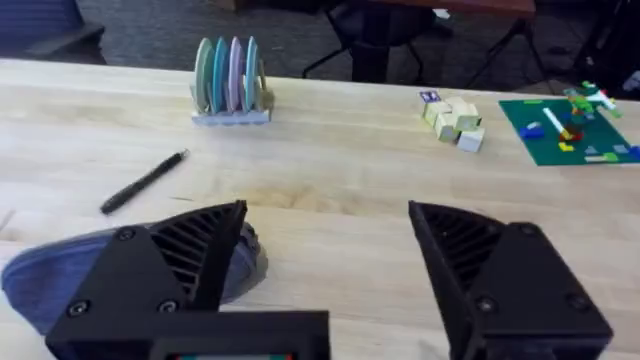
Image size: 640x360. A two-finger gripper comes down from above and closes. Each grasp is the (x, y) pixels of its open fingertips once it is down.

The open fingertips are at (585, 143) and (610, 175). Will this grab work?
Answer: No

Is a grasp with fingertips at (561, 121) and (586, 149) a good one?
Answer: Yes

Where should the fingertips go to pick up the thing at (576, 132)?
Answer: [[548, 128], [595, 143]]

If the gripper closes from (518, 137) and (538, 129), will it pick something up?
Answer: Yes

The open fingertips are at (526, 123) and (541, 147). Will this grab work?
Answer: Yes

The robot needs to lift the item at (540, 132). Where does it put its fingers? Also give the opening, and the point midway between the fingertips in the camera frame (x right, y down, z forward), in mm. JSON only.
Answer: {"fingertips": [[517, 127], [546, 141]], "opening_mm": 47, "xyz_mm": [328, -64, 580]}

